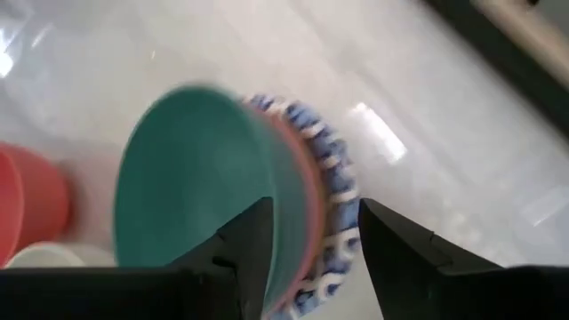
(1) Please say distance from gripper finger tip until the red bowl at (34, 198). Give it in mm.
Solution: roughly 339 mm
(2) The green bowl at (212, 154), left of the hand or right of it?
Solution: left
(3) I need the approach-axis distance from the fingertips to the green bowl at (212, 154). Give it in mm.
Solution: roughly 103 mm
